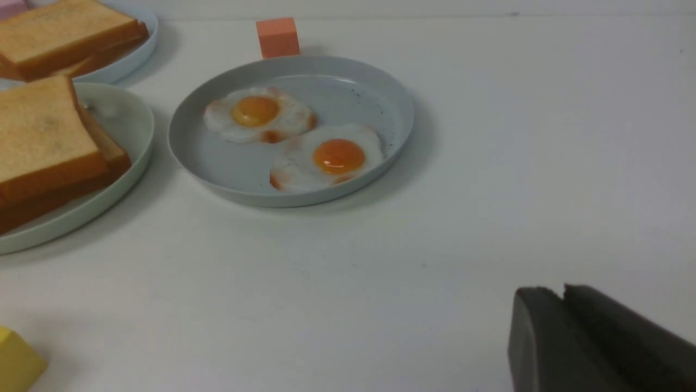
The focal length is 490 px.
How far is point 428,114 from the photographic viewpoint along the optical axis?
40.6 cm

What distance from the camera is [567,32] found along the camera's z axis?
0.501m

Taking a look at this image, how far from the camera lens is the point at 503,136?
381mm

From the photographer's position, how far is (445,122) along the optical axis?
0.398m

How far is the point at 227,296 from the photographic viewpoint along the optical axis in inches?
11.11

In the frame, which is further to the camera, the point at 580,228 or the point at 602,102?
the point at 602,102

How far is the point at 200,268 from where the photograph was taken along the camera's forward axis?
29.8cm

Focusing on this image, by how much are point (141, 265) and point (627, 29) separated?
1.640 ft

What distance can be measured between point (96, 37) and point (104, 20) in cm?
2.7

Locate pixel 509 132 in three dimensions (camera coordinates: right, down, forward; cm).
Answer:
(11.8, -5.7, 38.6)

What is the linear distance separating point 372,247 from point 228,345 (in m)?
0.101

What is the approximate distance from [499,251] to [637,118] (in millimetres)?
190

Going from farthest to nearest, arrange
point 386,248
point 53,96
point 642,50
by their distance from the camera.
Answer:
point 642,50 → point 53,96 → point 386,248

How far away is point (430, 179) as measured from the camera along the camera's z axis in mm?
349

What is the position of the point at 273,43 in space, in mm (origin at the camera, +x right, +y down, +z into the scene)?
(-77, -146, 450)

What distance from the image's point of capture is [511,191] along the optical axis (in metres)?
0.337

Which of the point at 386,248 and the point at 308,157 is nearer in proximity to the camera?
the point at 386,248

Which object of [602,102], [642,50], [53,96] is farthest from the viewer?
[642,50]

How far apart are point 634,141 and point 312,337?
0.281m

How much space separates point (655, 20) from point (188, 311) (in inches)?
20.79

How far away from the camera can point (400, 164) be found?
36.2 cm

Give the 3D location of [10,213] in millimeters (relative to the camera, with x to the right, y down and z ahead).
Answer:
(-222, 6, 315)

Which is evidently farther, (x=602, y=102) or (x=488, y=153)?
(x=602, y=102)
